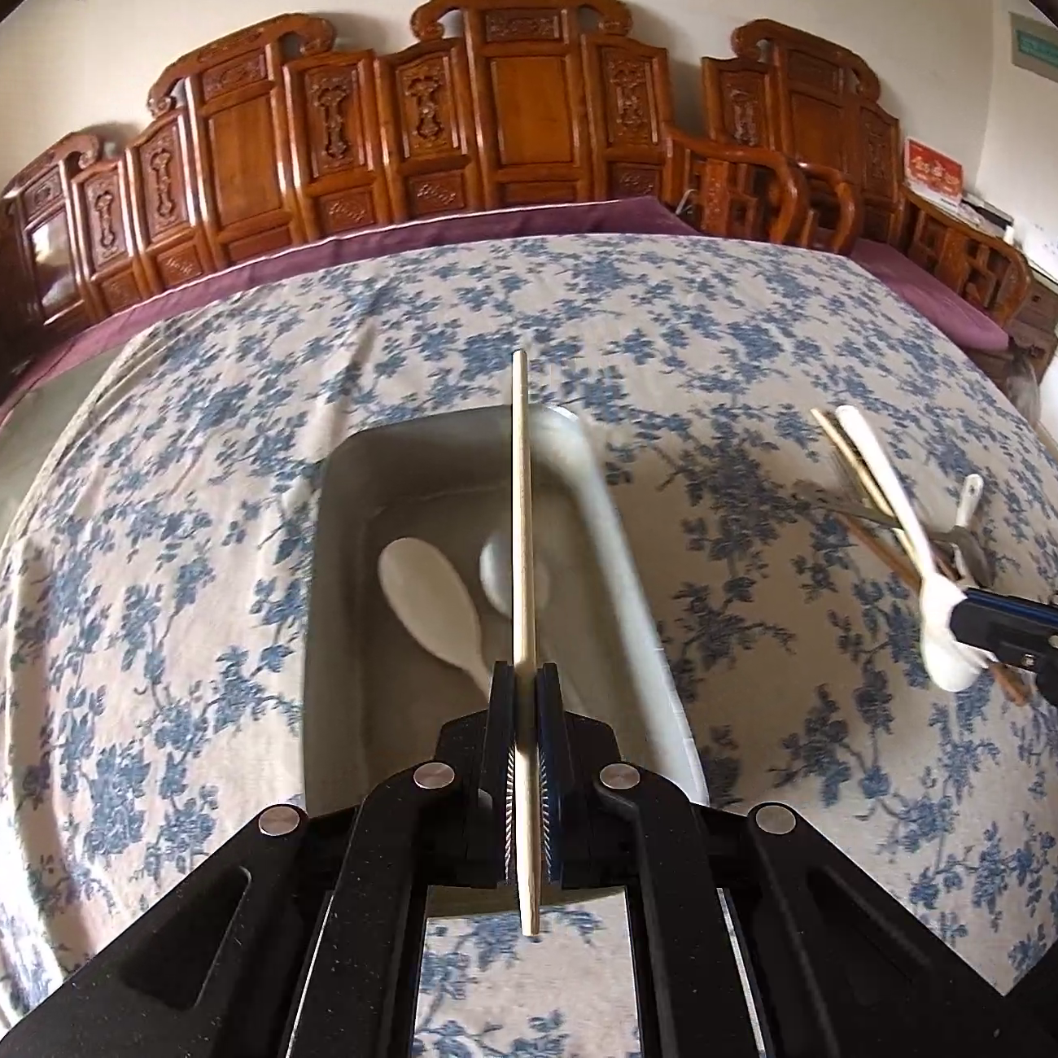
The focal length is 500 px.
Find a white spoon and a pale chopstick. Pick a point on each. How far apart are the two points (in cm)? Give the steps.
White spoon: pixel (425, 589), depth ≈ 21.5 cm
Pale chopstick: pixel (524, 567), depth ≈ 13.7 cm
Offset across the image ≈ 4.5 cm
Depth offset = 21.5 - 13.7 = 7.8 cm
Total distance = √(offset across the image² + depth offset²) = √(4.5² + 7.8²) = 9.0 cm
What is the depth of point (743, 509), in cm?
26.2
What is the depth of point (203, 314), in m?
0.478
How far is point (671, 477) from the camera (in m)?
0.277
